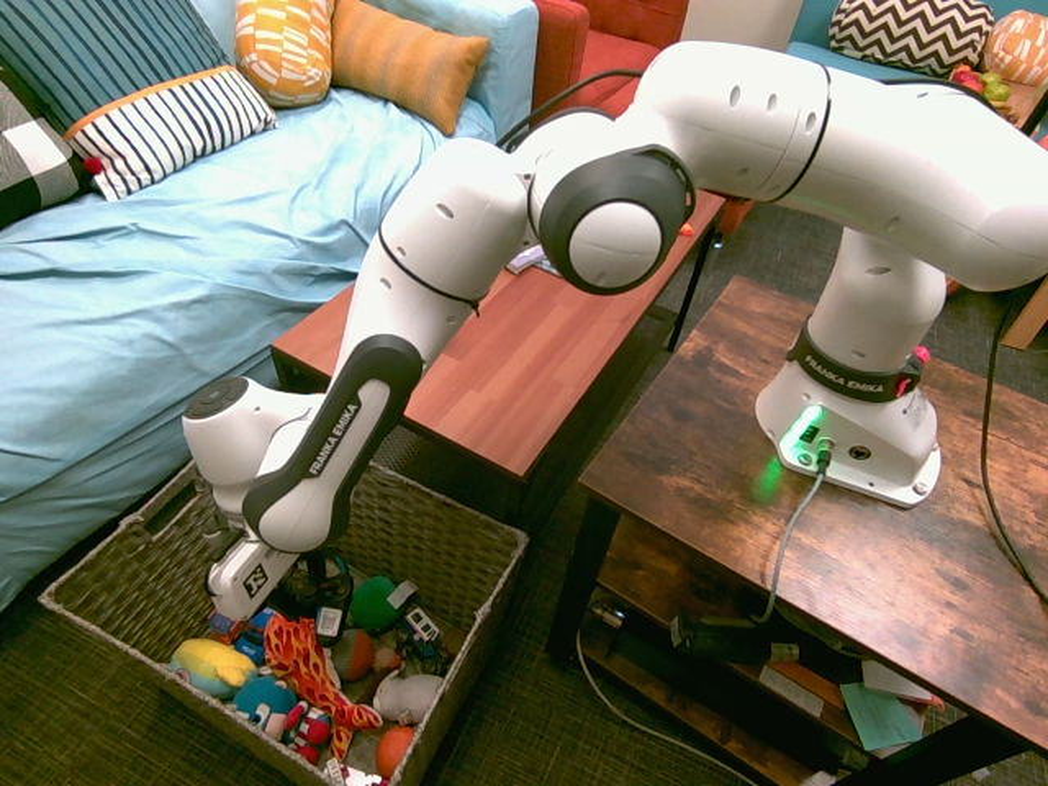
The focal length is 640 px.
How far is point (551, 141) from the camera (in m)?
0.538
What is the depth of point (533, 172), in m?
0.527
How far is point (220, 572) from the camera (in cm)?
69.9
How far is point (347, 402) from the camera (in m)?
0.553
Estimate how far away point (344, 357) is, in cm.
56.0
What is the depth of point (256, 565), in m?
0.734
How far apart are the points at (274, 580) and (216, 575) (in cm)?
8.1
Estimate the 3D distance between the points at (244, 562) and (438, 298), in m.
0.392
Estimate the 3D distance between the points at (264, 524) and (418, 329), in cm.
23.6
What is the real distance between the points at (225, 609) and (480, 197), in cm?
54.0
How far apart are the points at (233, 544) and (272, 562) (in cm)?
6.2
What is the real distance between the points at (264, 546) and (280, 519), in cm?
17.4
